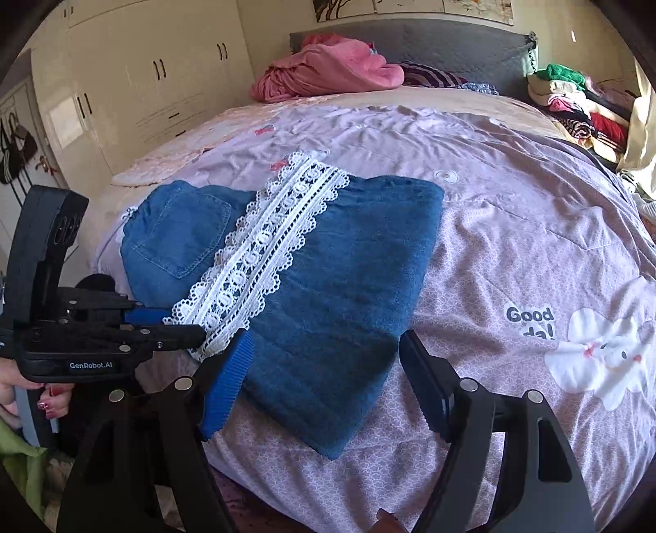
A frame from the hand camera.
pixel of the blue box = no blue box in this image
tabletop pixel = no tabletop visible
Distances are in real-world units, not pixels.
dist pixel (324, 111) to pixel (150, 267) = 26.3 inches
bed (x, y) = (512, 213)
